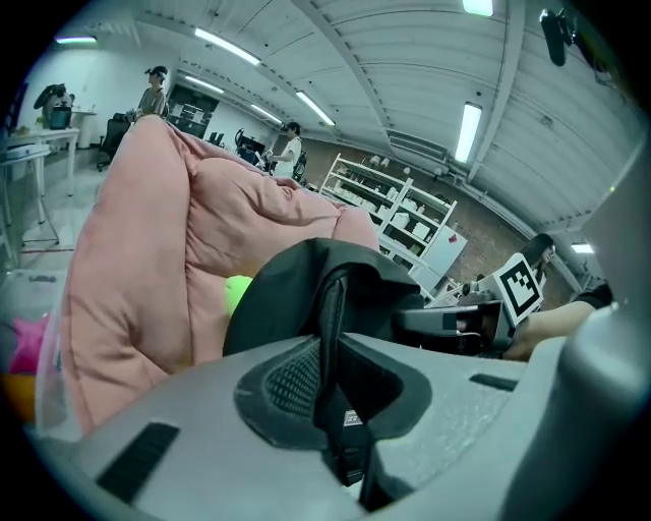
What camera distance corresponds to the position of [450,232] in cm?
251.8

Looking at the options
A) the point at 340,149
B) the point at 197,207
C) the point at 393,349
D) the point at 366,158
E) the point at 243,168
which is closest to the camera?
the point at 393,349

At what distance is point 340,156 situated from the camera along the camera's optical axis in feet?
12.307

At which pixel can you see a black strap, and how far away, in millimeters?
[331,335], 98 millimeters

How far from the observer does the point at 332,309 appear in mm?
102

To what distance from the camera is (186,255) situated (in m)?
0.205

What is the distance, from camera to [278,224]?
30.7 cm

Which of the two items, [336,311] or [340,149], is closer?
[336,311]

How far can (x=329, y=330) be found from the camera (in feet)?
0.325

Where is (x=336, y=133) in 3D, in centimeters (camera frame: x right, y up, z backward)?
(27.0, 371.8, -379.3)

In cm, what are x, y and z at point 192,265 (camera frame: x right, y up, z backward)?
(-23.0, -1.0, -21.5)

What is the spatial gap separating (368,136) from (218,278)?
4.470m

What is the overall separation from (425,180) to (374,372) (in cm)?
401.1

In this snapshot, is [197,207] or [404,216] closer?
[197,207]

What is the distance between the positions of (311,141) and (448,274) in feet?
18.185

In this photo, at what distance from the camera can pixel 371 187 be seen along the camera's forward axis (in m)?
3.281

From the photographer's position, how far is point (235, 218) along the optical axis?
243 mm

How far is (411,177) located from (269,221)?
3861 millimetres
